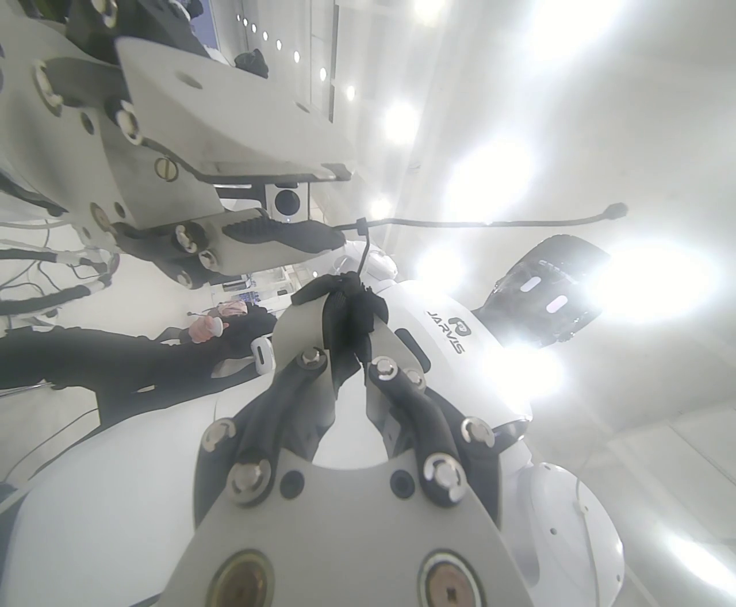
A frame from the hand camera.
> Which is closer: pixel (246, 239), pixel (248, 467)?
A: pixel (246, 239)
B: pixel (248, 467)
B
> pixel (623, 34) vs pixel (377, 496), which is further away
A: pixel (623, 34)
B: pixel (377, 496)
A
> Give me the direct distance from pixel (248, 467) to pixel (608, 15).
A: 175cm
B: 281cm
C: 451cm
C
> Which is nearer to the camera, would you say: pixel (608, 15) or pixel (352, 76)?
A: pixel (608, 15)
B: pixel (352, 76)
A
